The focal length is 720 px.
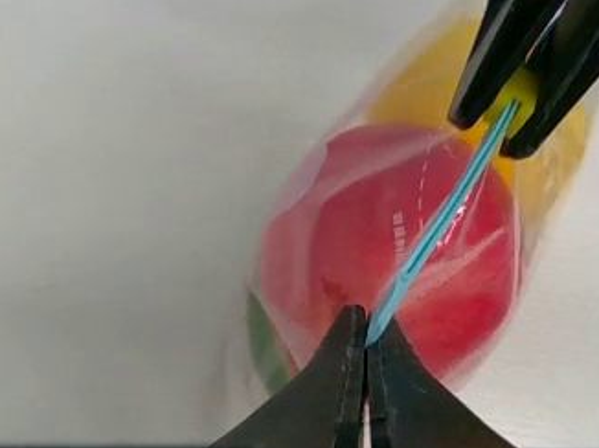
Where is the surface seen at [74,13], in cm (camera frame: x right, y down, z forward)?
(-10.8, -10.2, 36.3)

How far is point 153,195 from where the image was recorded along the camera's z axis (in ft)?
1.07

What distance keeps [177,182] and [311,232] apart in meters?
0.15

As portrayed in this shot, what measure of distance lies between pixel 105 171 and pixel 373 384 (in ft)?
0.82

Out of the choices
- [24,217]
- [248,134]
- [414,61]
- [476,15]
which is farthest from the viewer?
[476,15]

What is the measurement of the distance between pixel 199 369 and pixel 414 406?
21.6 cm

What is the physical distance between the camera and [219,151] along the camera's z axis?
341mm

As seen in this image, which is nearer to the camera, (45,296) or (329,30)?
(45,296)

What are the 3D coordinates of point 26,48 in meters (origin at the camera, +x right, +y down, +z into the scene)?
(-0.126, -0.082, 0.350)

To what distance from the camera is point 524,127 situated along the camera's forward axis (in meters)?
0.15

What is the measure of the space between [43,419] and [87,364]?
2.5 cm

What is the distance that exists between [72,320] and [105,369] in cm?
2.5

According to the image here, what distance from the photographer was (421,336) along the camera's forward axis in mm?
176

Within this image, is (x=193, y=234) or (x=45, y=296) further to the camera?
(x=193, y=234)

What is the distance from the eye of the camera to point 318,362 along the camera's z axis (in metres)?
0.11

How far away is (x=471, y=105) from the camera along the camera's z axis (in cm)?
15.0

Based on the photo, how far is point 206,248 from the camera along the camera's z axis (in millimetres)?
319

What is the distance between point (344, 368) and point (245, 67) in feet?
0.91

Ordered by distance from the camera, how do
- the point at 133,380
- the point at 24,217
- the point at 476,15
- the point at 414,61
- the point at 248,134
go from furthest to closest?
the point at 476,15 > the point at 414,61 > the point at 248,134 > the point at 24,217 > the point at 133,380

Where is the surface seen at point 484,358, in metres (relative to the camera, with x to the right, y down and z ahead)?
(0.083, 0.061, 0.314)

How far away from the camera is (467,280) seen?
6.79 inches

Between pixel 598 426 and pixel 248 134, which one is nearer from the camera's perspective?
pixel 598 426

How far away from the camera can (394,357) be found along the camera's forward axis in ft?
0.37
